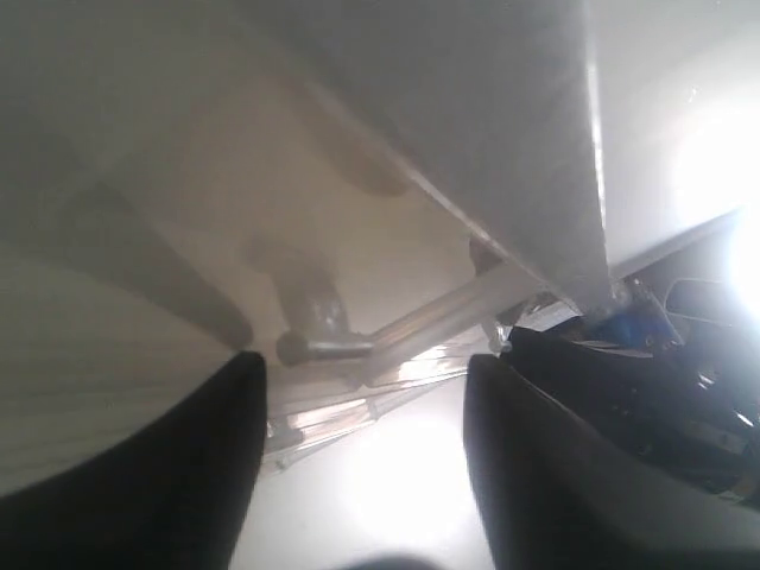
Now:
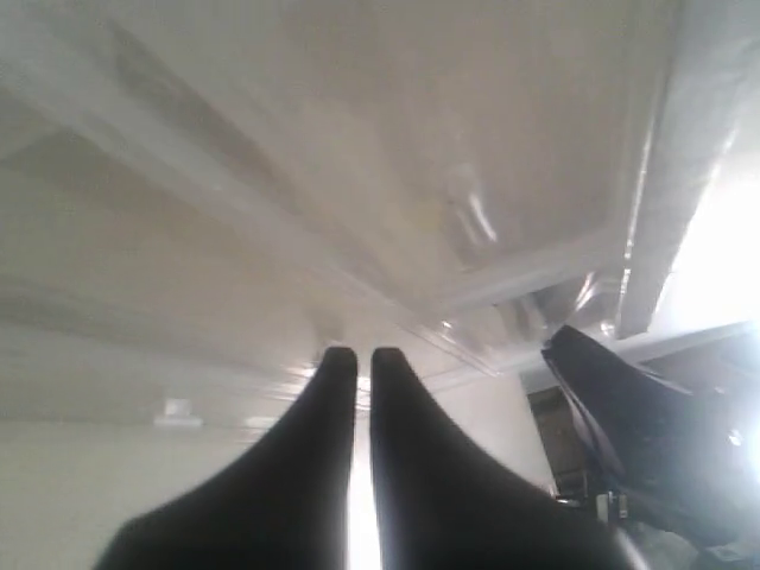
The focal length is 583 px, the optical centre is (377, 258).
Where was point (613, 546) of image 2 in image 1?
on the gripper
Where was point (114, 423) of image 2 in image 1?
hidden
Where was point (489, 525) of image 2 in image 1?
on the gripper
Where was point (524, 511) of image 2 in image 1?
on the gripper
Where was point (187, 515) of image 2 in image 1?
on the gripper
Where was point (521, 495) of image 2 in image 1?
on the gripper
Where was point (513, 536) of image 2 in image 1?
on the gripper
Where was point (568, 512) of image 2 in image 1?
on the gripper
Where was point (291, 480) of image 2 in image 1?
on the gripper
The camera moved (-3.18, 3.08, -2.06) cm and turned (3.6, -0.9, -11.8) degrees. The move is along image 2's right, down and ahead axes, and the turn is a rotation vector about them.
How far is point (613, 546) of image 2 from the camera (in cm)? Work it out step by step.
Match in image 1: it moves with the camera, so can't triangulate
Estimated depth ≈ 5.3 cm
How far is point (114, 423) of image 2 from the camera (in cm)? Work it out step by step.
Match in image 1: hidden, so can't triangulate
Estimated depth ≈ 25.4 cm
